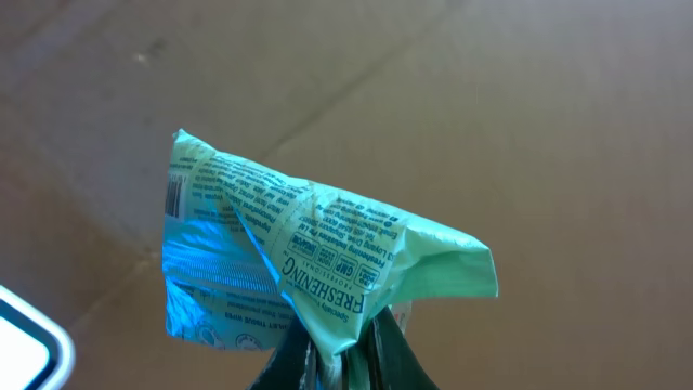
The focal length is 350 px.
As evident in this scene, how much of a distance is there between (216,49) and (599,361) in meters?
0.53

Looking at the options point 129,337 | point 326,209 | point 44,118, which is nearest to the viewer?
point 326,209

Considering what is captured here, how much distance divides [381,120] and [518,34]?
125 mm

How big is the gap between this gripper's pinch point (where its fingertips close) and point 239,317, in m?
0.03

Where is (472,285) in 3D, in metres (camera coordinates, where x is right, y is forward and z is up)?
(0.036, 0.098, -0.026)

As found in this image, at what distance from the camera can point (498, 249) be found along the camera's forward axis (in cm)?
34.0

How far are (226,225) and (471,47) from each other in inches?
9.77

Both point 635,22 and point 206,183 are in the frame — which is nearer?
point 206,183

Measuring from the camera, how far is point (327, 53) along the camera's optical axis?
25.3 cm

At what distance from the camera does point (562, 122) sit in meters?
0.31

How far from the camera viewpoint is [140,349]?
0.930 feet

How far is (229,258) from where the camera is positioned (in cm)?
9.8

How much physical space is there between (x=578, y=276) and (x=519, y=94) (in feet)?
0.72

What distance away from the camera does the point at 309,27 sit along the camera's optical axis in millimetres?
245

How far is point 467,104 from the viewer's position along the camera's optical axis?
284mm

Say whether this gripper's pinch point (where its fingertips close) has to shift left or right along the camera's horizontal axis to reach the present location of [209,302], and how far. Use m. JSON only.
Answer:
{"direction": "left", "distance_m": 0.039}

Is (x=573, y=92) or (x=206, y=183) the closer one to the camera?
(x=206, y=183)

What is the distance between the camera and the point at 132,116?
23.5 cm

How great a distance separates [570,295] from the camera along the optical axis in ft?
1.25

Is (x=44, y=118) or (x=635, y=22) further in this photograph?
(x=635, y=22)

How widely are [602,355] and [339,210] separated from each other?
1.622ft

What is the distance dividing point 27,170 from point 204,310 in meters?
0.21

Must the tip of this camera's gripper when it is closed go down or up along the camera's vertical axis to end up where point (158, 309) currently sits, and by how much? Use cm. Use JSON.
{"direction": "down", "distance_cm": 5.8}

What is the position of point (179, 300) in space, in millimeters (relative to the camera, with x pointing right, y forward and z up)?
(-50, 107, -33)

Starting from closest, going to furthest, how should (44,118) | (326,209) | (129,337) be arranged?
(326,209)
(44,118)
(129,337)

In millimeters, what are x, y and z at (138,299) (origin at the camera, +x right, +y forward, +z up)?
(-160, 271, -83)

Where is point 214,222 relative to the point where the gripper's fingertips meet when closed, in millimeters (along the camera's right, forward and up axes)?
(-36, 4, 27)
